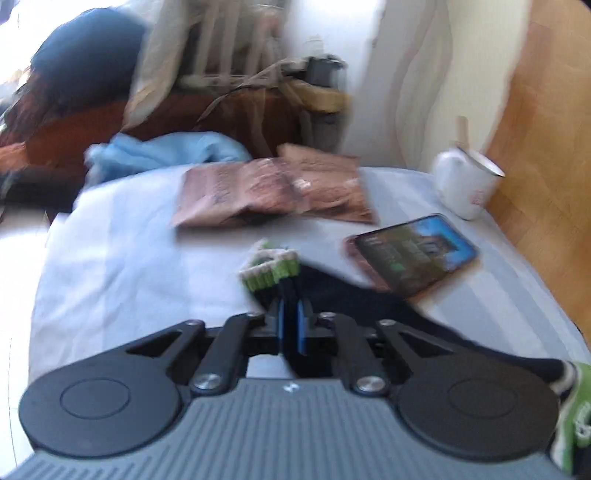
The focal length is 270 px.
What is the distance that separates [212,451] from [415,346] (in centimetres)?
6.6

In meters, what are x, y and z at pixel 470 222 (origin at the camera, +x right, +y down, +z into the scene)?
(0.257, -0.032, 0.342)

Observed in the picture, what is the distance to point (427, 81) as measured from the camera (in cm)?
40.3

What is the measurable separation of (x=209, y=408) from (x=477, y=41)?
568mm

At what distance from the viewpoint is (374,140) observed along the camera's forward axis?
465 millimetres

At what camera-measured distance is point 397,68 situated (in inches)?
14.99

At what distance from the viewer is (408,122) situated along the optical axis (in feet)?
1.49

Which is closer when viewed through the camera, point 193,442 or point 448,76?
point 193,442

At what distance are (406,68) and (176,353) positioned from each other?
1.705 feet

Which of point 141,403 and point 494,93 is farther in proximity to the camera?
point 494,93

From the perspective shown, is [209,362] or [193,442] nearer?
[193,442]

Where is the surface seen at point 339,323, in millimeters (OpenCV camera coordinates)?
(16, 28, 94)

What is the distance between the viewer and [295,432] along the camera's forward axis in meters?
0.04

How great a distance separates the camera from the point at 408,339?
80 millimetres

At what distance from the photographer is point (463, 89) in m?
0.36

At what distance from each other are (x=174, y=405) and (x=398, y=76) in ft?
1.71

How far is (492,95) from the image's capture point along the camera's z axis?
31.3 cm

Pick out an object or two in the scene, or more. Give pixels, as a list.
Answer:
- sock [272,268]
- snack bags [273,190]
- striped cloth [129,236]
- phone [412,253]
